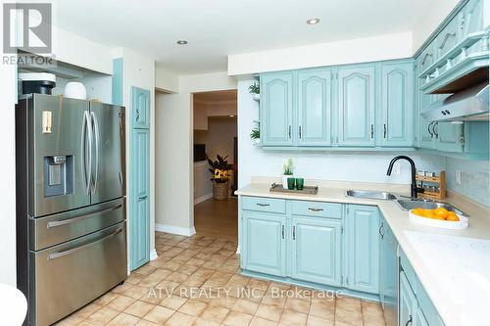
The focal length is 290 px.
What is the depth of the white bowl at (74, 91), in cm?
253.9
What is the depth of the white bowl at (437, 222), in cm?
173.7
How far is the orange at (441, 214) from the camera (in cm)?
182.6
